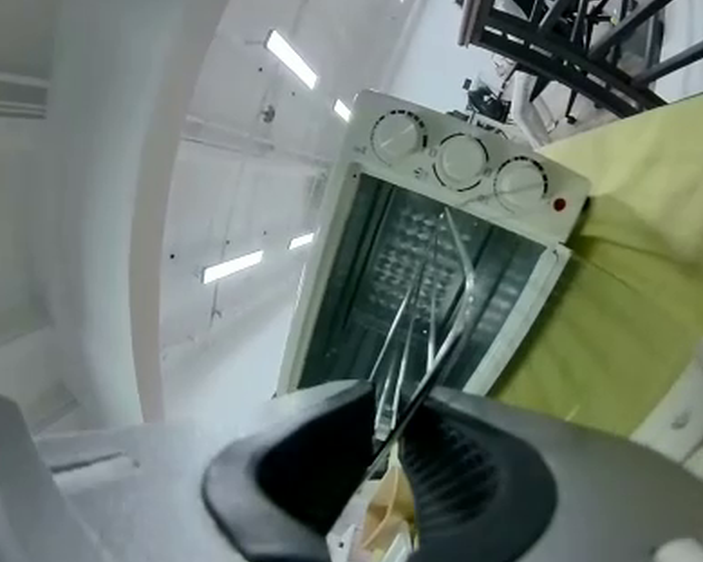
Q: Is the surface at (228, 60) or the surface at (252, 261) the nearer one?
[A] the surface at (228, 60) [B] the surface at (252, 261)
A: [A] the surface at (228, 60)
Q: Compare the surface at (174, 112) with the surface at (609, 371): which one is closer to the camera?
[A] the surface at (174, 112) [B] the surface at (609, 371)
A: [B] the surface at (609, 371)
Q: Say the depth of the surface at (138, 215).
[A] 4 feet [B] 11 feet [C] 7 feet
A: [A] 4 feet
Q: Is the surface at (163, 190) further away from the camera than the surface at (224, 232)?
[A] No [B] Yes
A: [A] No
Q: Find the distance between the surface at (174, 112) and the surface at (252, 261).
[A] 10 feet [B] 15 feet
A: [A] 10 feet
